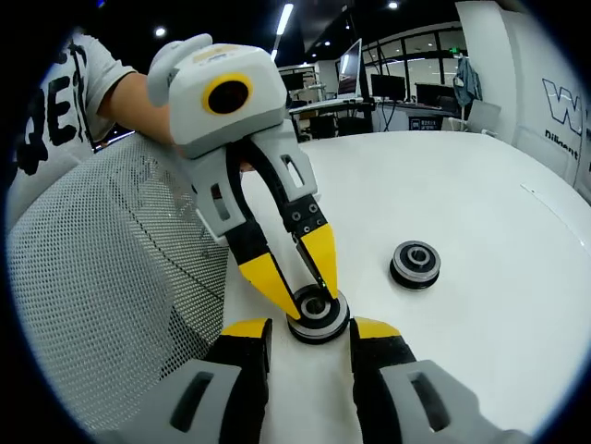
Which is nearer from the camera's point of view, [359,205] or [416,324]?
[416,324]

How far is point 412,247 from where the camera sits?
0.141 meters

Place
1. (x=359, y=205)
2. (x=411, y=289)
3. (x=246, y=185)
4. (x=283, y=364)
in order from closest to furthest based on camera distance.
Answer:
(x=283, y=364) < (x=411, y=289) < (x=359, y=205) < (x=246, y=185)

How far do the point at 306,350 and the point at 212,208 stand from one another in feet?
0.358

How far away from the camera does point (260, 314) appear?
14.1cm

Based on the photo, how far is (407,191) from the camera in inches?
9.81

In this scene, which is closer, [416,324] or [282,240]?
[416,324]

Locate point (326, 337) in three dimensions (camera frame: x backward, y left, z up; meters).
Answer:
(-0.108, -0.014, -0.069)

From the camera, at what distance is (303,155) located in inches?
4.85

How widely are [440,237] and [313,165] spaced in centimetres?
28.2

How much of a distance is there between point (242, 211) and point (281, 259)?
85 millimetres

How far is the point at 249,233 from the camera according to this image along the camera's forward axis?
0.111m

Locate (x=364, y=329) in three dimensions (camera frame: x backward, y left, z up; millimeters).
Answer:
(-88, -31, -53)

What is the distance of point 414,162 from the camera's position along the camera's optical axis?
0.334 m

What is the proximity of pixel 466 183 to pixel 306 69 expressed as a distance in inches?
198.52

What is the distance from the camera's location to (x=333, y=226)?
0.703ft

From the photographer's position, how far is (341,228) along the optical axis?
8.26 inches
